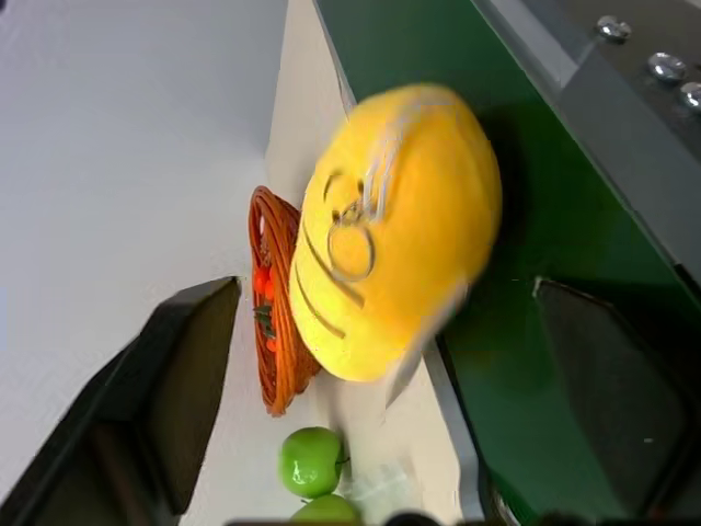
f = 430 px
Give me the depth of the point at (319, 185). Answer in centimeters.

13.0 cm

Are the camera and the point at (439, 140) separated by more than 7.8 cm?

Yes

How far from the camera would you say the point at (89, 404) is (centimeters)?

6.1 cm

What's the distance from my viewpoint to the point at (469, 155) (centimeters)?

10.7 cm

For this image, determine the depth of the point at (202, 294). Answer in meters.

0.086 m

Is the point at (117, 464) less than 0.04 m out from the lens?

No

